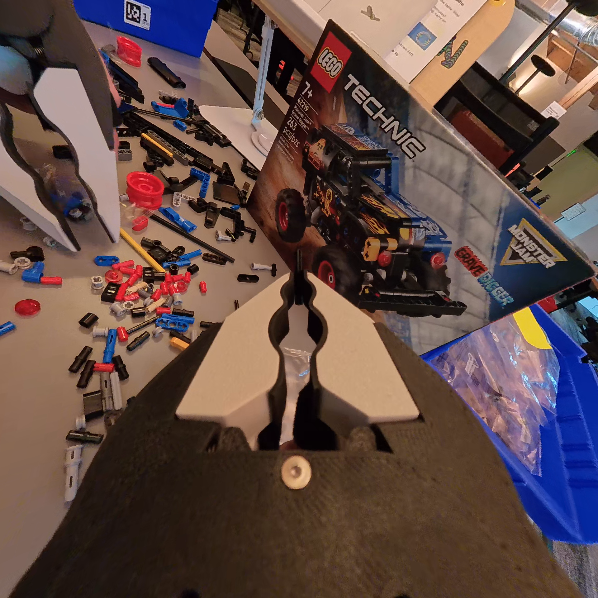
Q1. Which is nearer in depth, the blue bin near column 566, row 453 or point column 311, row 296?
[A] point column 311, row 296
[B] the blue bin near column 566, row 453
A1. A

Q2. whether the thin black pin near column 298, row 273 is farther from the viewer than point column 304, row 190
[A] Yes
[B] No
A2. B

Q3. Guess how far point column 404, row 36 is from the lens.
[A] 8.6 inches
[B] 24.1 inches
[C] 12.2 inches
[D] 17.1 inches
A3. C

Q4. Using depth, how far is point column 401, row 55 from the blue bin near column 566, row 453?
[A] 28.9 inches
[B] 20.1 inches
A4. B

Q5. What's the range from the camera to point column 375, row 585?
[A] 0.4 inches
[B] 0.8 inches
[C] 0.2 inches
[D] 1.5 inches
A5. D

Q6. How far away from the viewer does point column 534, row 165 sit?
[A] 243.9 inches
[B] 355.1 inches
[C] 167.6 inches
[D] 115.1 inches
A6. D

